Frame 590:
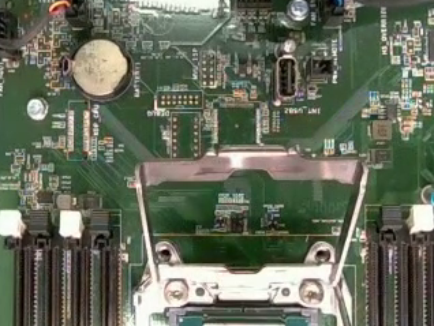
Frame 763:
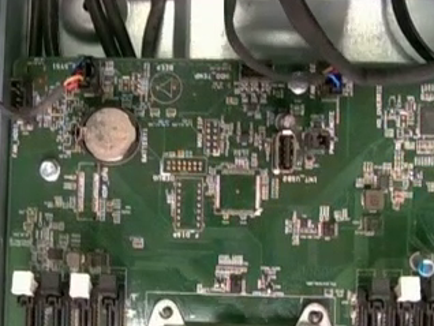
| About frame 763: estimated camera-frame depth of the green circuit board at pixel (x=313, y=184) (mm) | 206 |
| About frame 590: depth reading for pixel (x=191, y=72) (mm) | 194 |
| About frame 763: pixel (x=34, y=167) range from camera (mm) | 206 |
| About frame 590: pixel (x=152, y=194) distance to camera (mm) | 193 |
